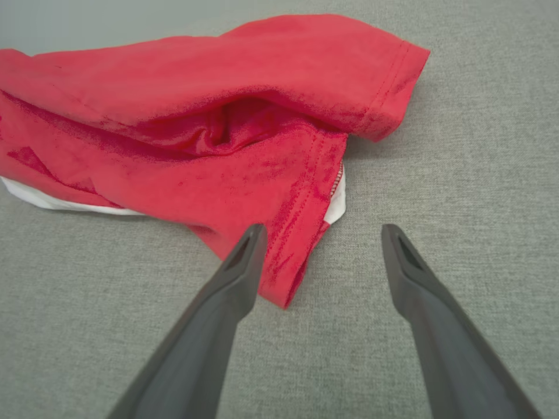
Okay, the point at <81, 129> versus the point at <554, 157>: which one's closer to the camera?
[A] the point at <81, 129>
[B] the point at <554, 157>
[B]
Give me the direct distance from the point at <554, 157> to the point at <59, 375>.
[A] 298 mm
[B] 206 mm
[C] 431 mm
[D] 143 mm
[A]
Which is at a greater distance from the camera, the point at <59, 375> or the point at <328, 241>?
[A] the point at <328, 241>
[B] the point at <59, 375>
[B]
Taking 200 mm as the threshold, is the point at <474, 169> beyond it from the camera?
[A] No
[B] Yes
[A]
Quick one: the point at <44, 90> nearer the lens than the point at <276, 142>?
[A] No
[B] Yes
[A]
